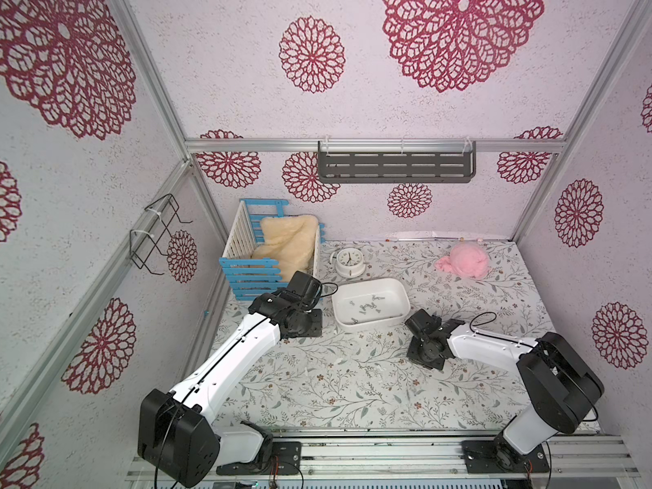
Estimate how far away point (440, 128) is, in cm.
93.8
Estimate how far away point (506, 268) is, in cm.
116.0
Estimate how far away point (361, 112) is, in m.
0.899
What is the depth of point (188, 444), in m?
0.388
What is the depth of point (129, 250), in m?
0.702
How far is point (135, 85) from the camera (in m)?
0.762
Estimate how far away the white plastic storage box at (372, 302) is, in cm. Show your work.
Edge pixels: (333, 309), (410, 296)
Actual size ≈ 26.6 cm
Size in the image = sqrt((410 - 333)^2 + (309 - 296)^2) = 78 px
Focal length ≈ 300 px
Distance from the camera = focal length * actual size / size in the image = 300 * 26.6 / 78 = 102.3 cm
